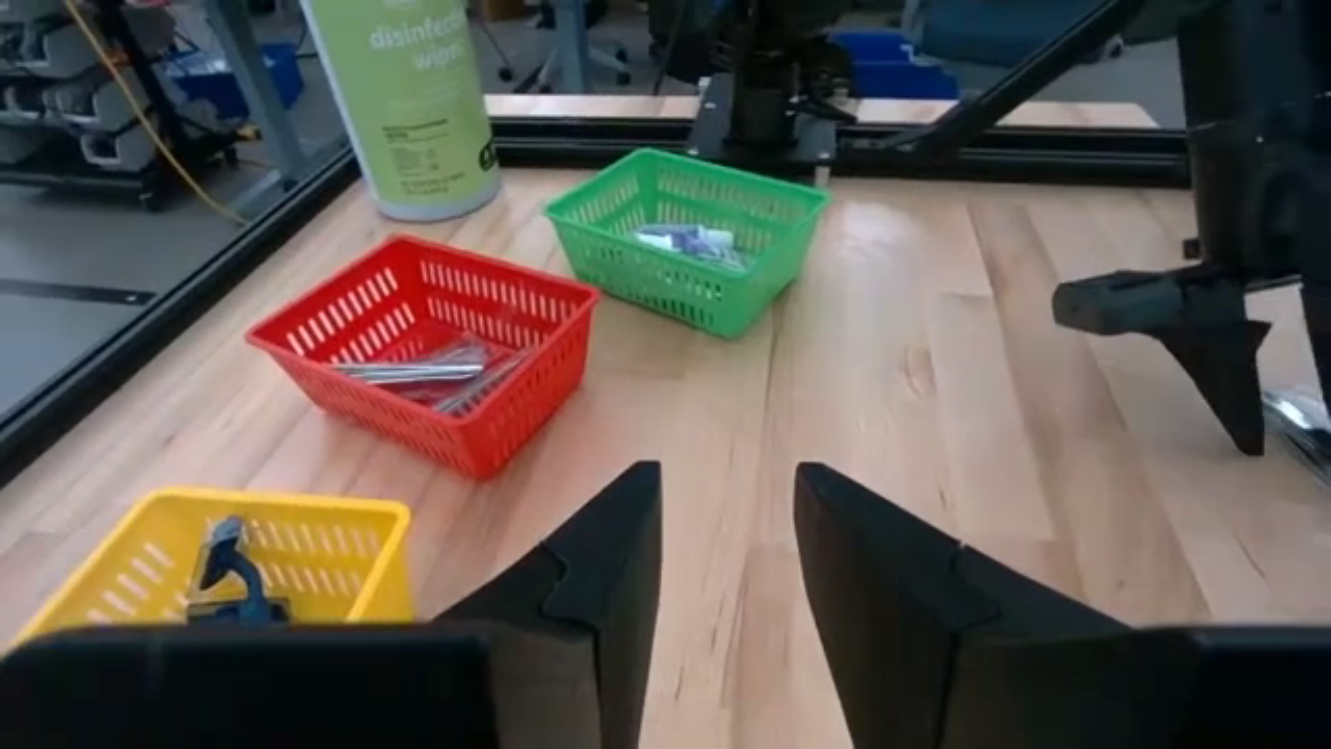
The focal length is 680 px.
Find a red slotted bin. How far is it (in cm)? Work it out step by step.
Location: (423, 292)
Opposite edges: (320, 285), (564, 396)
Apparent size = √((564 - 320)² + (396 - 285)²) = 268 px
Physical size ≈ 15.3 cm
Depth = focal length · physical size / apparent size = 680 · 15.3 / 268 = 38.8 cm
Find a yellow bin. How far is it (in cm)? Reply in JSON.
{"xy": [325, 541], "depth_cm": 26.6}
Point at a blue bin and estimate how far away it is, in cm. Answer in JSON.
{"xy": [200, 71], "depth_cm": 268.2}
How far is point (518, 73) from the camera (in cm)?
273.2
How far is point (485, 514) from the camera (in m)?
0.320
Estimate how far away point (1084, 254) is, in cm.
46.2
